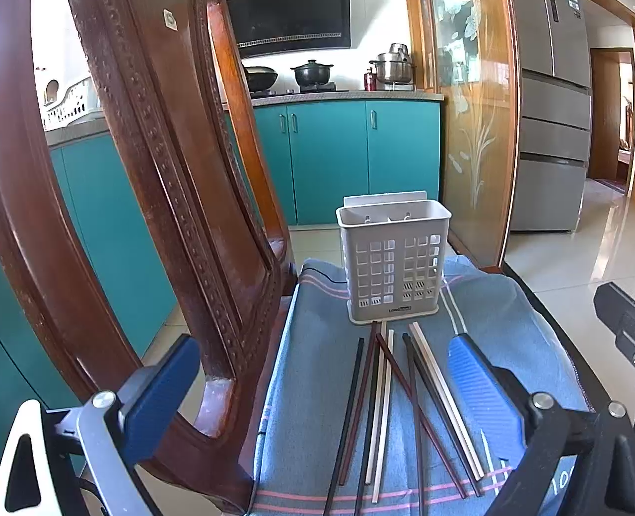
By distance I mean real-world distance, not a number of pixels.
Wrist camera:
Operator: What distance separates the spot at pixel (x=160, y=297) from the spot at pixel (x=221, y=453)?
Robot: Approx. 1042 millimetres
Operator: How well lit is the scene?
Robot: The scene is brightly lit, with light reflecting off the shiny floor on the right.
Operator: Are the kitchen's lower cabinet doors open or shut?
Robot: The lower cabinet doors in view are shut.
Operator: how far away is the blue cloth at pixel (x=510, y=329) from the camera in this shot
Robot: Approx. 367 millimetres
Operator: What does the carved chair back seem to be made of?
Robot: Dark varnished wood
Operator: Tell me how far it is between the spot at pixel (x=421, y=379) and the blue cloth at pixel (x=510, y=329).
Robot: Approx. 160 millimetres
